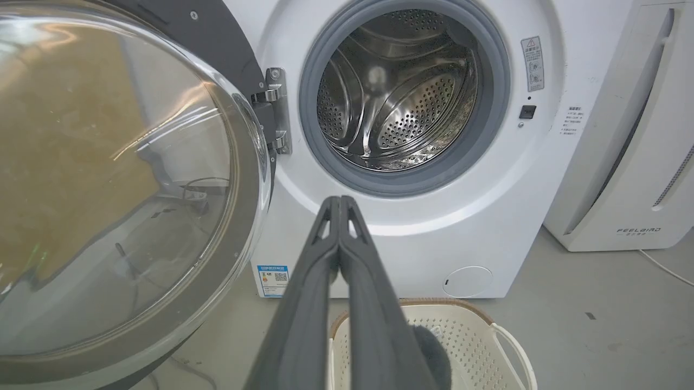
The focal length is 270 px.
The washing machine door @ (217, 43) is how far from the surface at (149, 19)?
They're about 7.0 centimeters apart.

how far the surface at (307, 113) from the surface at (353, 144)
Somewhere around 42.3 centimeters.

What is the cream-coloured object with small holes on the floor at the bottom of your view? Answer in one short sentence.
It is a laundry basket with a dark item in it.

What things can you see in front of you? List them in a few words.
Open washing machine, basket, dark item, white appliance, cable.

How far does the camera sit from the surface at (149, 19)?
Approximately 21.8 centimeters.

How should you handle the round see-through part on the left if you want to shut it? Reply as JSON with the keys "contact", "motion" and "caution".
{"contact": "push on the outer rim, away from the hinge", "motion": "swing it around its hinge towards the opening until it closes", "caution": "move clear of its path and push gently, without forcing the hinge"}

